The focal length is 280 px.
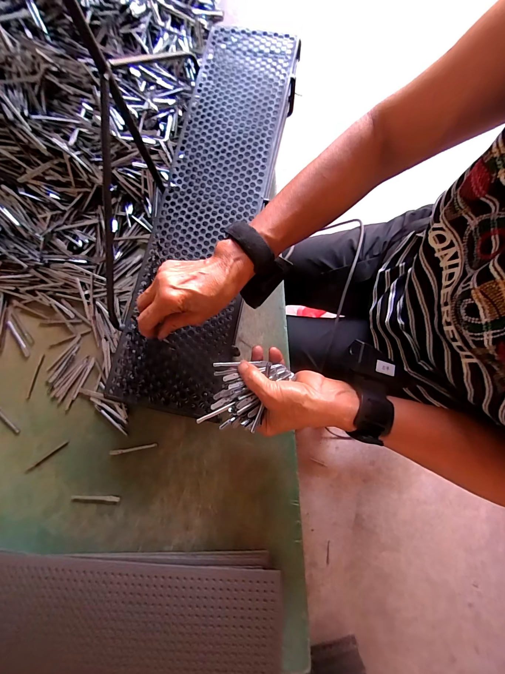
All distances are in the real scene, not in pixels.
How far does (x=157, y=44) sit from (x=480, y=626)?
1.623m

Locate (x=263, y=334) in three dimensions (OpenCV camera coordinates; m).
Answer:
(0.016, -0.003, 0.429)

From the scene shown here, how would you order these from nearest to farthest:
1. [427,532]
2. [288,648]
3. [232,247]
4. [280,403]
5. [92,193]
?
[280,403] < [232,247] < [288,648] < [92,193] < [427,532]

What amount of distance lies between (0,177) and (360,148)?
0.515m

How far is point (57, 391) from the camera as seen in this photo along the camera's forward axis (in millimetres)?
423

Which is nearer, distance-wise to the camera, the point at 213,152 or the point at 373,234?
the point at 213,152

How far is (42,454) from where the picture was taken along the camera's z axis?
41.0 cm

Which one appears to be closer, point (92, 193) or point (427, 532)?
point (92, 193)

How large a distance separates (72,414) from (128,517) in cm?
16.6

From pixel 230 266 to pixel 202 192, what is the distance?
0.173 metres

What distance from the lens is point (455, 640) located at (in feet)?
2.785

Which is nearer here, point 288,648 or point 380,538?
point 288,648

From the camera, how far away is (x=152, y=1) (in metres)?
0.488

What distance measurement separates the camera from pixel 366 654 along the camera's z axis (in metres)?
0.798

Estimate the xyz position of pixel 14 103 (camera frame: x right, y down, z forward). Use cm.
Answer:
(-34.0, -33.4, 40.6)

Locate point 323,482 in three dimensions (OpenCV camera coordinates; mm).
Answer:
(234, 479, 934)

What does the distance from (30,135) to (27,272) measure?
195 mm

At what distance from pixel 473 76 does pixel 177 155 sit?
347 mm

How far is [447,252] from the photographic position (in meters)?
0.276

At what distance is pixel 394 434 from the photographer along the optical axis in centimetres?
27.4

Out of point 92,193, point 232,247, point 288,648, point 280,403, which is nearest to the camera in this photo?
point 280,403

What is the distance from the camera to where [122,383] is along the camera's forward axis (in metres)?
0.349

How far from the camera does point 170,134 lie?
460mm
